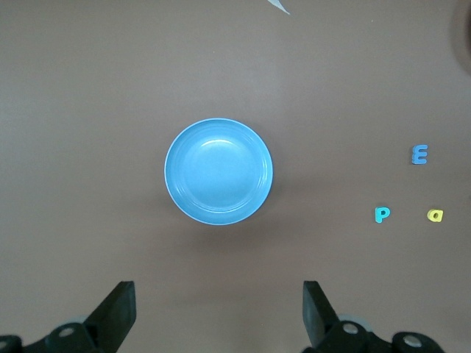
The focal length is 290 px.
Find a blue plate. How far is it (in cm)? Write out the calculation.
Location: (218, 162)
Edges: (165, 171), (272, 171)
Span in the image = 272 - 165 = 107 px
Real span ≈ 19.5 cm
Depth = focal length · real span / span in the image = 290 · 19.5 / 107 = 52.9 cm
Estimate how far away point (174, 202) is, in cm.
55.1
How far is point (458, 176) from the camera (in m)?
0.551
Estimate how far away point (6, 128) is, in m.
0.523
